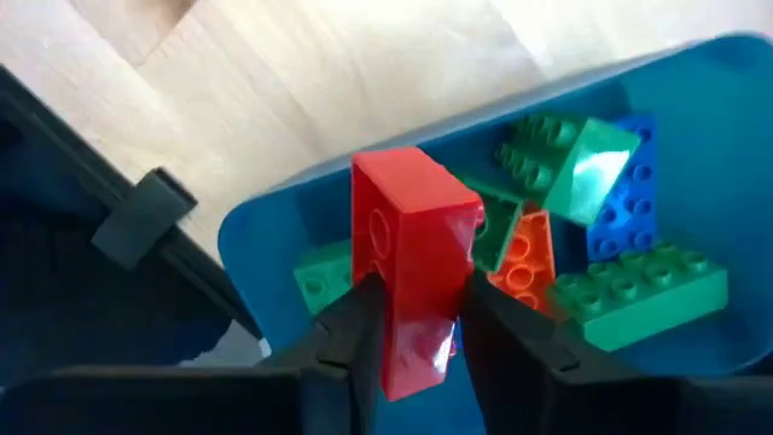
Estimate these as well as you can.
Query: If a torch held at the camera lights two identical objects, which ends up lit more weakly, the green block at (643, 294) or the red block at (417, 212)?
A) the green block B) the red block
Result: A
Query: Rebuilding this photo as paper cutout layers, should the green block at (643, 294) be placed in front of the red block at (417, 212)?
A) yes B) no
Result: B
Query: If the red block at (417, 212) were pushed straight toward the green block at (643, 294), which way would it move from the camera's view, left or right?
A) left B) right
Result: B
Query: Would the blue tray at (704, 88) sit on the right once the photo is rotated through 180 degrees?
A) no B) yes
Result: A
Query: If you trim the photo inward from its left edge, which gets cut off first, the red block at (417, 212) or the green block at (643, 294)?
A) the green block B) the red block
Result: B
